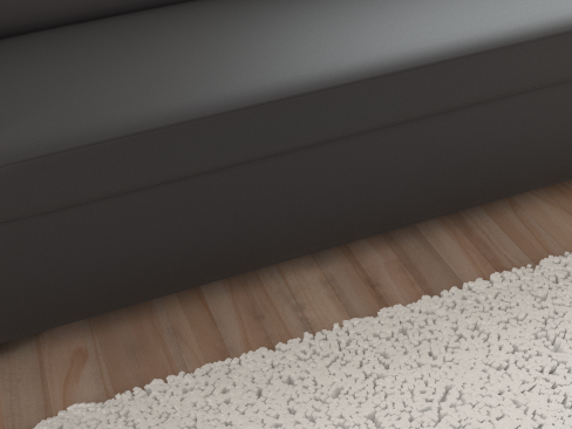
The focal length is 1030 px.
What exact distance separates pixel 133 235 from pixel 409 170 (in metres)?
0.60

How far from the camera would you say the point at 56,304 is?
2136 millimetres

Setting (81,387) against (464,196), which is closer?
(81,387)

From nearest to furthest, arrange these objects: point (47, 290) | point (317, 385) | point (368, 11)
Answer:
1. point (317, 385)
2. point (47, 290)
3. point (368, 11)

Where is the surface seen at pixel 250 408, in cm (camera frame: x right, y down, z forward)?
(-6, 34, 194)

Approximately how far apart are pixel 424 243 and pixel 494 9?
553 millimetres

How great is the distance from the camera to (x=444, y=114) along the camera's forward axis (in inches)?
87.1

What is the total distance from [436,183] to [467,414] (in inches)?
23.2

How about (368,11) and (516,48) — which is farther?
(368,11)

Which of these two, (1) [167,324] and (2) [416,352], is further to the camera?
(1) [167,324]

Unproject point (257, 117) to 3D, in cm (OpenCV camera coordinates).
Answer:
(-6, -19, 204)

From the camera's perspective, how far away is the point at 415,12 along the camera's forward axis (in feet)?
7.50

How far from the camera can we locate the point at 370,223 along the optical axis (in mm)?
2287

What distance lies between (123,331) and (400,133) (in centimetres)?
70

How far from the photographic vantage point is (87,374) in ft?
6.98

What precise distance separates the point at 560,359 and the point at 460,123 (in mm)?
560

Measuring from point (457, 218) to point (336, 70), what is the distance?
55 cm

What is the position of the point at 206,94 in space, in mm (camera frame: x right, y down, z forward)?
(-156, -237, 2044)

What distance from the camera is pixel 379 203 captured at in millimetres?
2264

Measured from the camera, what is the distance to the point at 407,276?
2.27 meters

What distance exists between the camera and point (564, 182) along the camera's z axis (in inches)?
98.9

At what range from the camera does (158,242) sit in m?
2.14

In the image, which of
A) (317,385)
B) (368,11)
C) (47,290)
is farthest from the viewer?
(368,11)
